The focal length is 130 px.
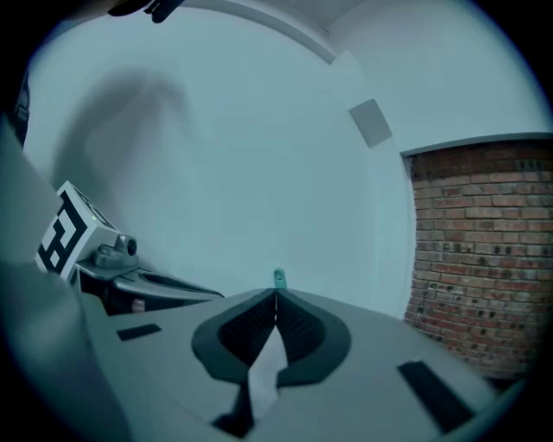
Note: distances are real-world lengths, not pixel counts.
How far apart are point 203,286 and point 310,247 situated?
9.99 inches

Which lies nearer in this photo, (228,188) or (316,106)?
(228,188)

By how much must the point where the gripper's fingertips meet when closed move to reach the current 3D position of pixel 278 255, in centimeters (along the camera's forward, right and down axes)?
(16.8, 1.0, 2.3)

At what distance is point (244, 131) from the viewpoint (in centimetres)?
23.7

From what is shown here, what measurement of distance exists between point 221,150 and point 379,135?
0.748 m

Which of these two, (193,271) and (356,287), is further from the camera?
(356,287)

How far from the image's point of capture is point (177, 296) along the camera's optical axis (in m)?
0.082

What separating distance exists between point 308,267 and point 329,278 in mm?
113

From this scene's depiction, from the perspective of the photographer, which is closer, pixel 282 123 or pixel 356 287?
pixel 282 123

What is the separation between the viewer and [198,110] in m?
0.185

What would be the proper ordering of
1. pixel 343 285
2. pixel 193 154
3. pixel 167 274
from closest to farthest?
pixel 167 274 < pixel 193 154 < pixel 343 285

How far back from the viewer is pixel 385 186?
1.743ft

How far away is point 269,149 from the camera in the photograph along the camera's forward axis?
0.266 meters

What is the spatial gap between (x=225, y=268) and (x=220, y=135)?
0.819 feet

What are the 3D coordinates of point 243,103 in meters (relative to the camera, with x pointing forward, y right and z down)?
(0.232, -0.078, -0.269)

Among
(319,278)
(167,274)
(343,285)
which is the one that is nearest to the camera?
(167,274)

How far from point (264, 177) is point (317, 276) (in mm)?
292

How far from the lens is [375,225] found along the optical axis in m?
0.577

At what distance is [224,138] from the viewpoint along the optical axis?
0.216m

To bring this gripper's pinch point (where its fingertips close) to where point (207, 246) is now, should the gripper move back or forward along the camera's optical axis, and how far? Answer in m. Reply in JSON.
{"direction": "forward", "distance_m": 0.096}

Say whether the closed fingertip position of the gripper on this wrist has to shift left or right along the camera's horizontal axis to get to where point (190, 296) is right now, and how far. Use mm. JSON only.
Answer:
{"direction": "left", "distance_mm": 69}

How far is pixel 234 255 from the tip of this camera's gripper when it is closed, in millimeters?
140

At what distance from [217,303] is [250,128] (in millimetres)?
306

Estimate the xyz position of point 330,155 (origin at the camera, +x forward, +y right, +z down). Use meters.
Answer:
(0.383, 0.174, -0.213)

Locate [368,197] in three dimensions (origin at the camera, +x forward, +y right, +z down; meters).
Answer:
(0.534, 0.428, -0.111)

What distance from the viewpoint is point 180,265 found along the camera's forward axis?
0.177 metres

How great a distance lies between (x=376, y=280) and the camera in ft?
1.878
